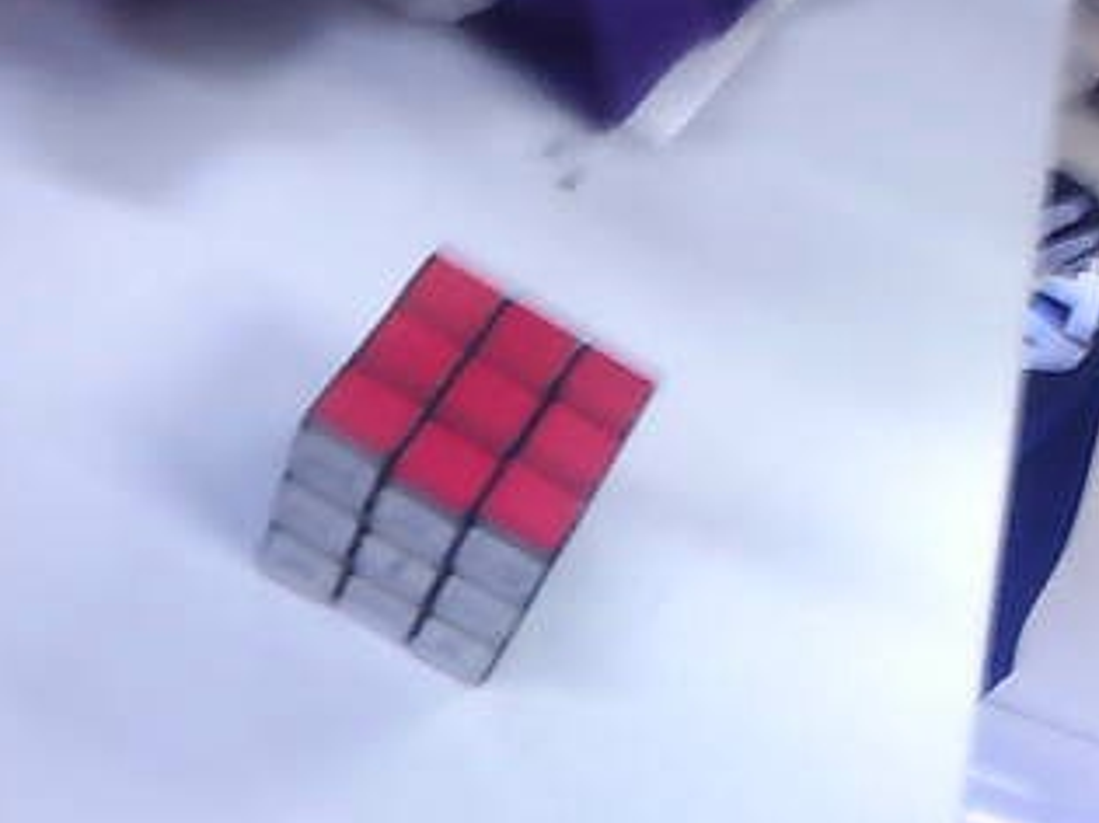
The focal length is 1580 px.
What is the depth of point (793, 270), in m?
0.466
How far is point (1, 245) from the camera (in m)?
0.376
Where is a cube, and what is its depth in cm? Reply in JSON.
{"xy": [458, 465], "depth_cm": 31.9}
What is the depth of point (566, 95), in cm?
46.8
